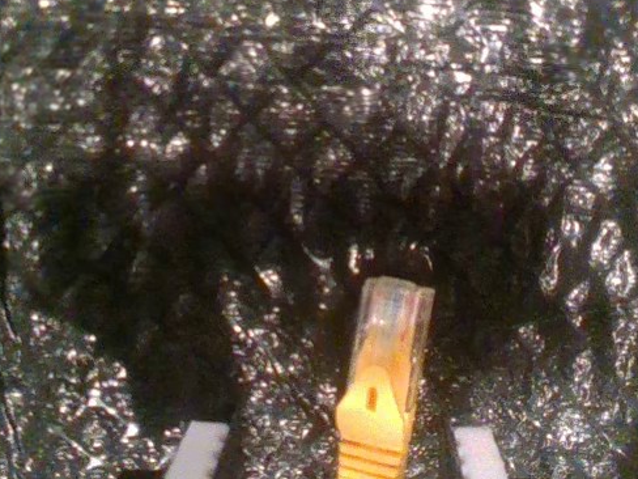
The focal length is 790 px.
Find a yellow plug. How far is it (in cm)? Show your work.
Location: (377, 408)
Endpoints: (337, 425), (409, 438)
Size in the image = √((409 − 337)² + (438 − 425)²) = 73 px
Real size ≈ 1.3 cm
Distance from the camera = focal length × real size ÷ size in the image = 790 × 1.3 ÷ 73 = 14.1 cm
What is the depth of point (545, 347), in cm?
15.1
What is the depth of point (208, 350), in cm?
14.0
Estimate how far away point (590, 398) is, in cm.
15.7
